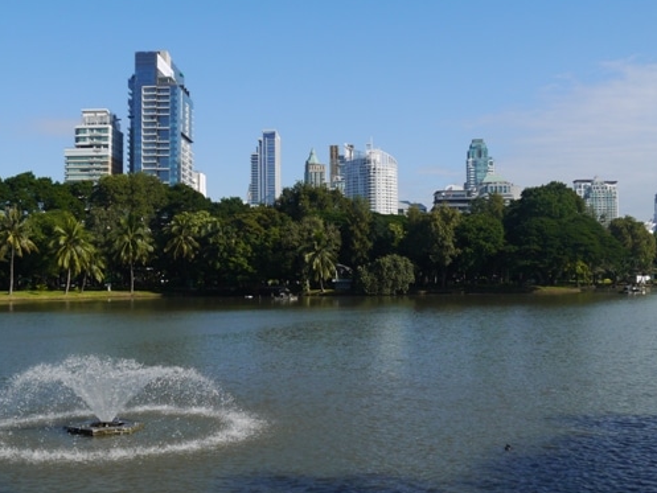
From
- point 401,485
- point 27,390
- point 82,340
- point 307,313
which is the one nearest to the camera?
point 401,485

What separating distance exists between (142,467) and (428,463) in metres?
6.75

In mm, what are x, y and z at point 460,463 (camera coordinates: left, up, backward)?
(-3111, -5103, -19301)

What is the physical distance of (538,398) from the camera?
27.4 metres

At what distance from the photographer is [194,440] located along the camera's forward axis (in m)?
21.8

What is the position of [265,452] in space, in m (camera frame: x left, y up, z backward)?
(1.59, -5.15, -20.46)

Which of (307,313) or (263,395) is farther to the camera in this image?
(307,313)

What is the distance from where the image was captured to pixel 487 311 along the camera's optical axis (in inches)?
2805

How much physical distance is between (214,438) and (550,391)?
12645 millimetres

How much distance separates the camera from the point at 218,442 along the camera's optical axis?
21618 millimetres

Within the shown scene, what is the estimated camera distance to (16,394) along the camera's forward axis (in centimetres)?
2933

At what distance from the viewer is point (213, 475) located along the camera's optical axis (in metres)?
18.5

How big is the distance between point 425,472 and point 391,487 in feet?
4.53

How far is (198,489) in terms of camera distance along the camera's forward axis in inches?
683

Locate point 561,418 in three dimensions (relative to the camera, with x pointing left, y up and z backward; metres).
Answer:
(-6.82, -5.04, -24.03)

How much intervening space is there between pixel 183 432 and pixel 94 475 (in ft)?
14.5

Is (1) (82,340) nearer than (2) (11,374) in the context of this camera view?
No

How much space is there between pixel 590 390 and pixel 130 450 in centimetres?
1633

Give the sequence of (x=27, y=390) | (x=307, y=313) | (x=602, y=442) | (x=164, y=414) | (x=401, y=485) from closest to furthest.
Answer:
(x=401, y=485)
(x=602, y=442)
(x=164, y=414)
(x=27, y=390)
(x=307, y=313)

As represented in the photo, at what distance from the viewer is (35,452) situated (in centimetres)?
2071

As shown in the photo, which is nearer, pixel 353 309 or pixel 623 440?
pixel 623 440

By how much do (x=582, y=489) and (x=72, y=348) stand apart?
33.5m

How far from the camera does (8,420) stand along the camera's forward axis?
24.7 meters
